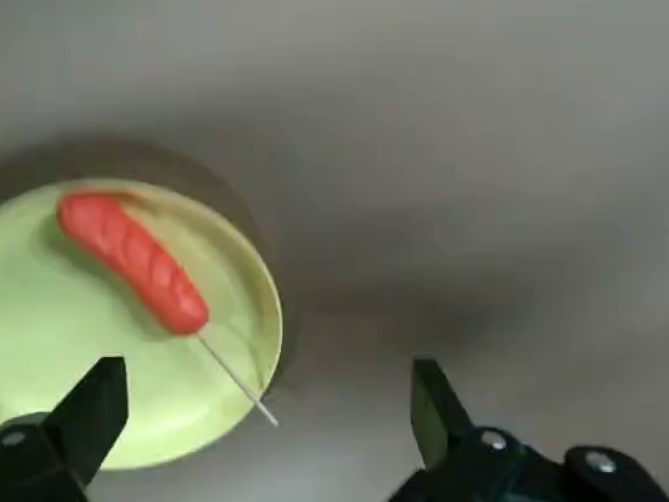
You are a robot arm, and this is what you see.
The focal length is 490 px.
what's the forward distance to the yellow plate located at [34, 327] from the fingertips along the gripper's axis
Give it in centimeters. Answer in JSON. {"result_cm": 11.2}
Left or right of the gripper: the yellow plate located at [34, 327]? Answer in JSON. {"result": "left"}
